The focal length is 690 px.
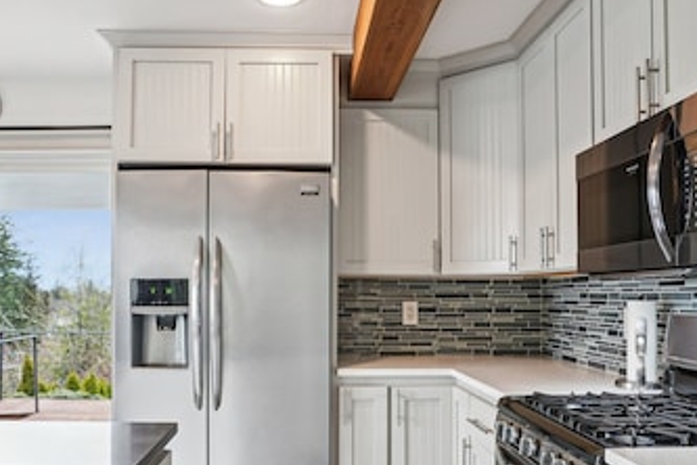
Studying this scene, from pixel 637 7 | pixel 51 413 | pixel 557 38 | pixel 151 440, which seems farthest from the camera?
pixel 51 413

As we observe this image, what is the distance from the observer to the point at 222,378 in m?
2.88

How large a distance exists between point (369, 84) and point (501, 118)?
615mm

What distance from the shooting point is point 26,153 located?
374cm

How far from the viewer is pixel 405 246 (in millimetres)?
3396

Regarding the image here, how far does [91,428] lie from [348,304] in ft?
6.89

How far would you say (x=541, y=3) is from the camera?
2.78 meters

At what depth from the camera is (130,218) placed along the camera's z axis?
2952mm

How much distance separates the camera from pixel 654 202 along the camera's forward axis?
6.02ft

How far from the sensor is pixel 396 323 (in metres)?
3.58

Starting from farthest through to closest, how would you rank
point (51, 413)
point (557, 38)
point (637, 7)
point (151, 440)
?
point (51, 413)
point (557, 38)
point (637, 7)
point (151, 440)

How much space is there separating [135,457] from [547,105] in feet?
7.06

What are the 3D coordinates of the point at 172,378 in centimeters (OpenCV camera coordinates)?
(-76, 63, 289)

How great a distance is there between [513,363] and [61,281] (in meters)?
2.41

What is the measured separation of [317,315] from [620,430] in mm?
1565

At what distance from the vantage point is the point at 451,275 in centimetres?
336

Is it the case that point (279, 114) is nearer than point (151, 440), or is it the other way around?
point (151, 440)

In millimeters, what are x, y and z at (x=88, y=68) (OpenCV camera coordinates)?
(-1333, -832, 3587)

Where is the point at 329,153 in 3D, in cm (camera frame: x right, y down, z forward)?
(-9, -34, 311)

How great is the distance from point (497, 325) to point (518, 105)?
3.71 feet

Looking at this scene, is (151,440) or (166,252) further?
(166,252)

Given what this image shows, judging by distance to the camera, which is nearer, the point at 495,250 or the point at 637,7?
the point at 637,7

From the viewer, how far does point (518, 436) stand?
195 cm
